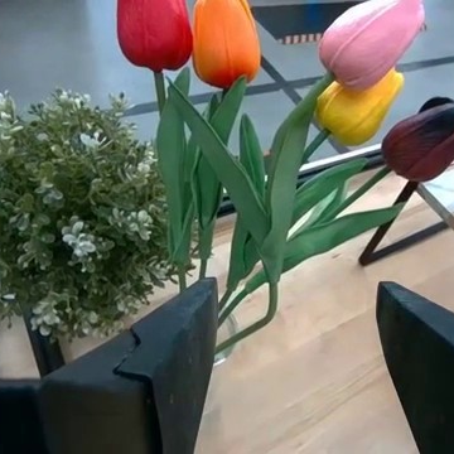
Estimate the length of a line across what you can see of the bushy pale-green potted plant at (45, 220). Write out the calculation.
Actual size ~ 15.5 cm
Endpoints: (38, 104), (53, 338)
Size in pixels = sqrt((53 - 38)**2 + (338 - 104)**2) = 234 px
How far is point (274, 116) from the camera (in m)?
2.094
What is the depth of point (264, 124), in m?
2.040
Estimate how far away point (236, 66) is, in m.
0.188
